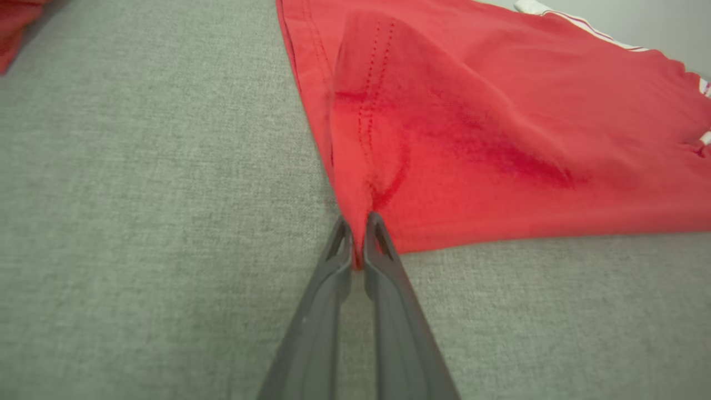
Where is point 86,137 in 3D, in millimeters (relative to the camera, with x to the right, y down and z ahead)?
(-103, -21, 101)

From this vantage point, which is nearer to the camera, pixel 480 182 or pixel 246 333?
pixel 246 333

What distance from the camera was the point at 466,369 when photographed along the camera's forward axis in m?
0.091

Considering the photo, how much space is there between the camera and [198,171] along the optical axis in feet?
0.337

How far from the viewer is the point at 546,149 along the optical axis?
0.135 metres

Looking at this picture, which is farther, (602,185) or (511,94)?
(511,94)

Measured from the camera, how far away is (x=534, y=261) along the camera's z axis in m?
0.112

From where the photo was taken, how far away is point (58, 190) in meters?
0.091

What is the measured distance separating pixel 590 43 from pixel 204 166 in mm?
311

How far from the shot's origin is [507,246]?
0.370ft

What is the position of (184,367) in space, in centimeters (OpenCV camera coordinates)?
(-4.9, 5.2, 7.7)

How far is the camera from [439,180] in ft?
0.402

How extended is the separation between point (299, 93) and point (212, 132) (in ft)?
0.145

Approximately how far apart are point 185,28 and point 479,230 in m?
0.179

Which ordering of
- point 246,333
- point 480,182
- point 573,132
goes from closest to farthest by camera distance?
point 246,333 → point 480,182 → point 573,132

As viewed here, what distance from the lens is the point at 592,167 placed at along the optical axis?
0.139 metres

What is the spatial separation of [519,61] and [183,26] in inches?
8.26

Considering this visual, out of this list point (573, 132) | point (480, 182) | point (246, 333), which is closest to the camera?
point (246, 333)

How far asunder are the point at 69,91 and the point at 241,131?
0.250ft

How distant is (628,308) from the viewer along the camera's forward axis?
0.113m

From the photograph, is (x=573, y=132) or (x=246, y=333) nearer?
(x=246, y=333)

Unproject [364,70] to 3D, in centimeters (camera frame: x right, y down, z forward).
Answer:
(0.5, -5.6, 12.6)

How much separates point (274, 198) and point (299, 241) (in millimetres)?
20
